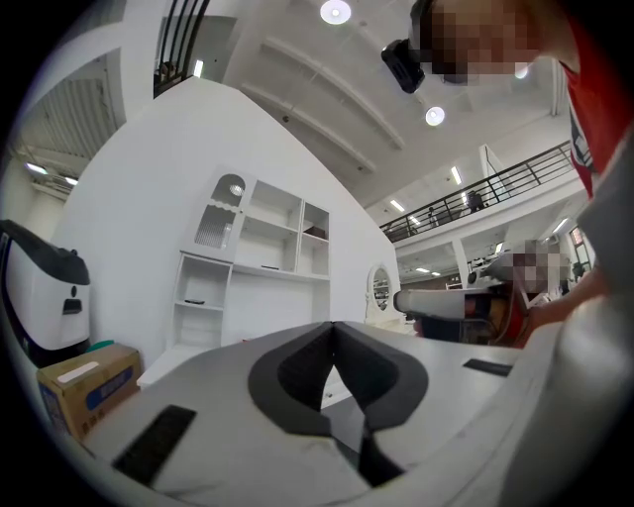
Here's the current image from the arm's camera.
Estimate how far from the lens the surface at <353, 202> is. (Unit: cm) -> approx. 217.4 cm
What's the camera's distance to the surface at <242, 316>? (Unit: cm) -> approx. 90.2 cm
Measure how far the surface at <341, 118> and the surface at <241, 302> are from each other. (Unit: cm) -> approx. 488.0 cm
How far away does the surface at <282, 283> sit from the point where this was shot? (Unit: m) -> approx. 1.150 m
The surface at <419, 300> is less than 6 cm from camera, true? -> no
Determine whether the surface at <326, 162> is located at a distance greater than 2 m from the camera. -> yes
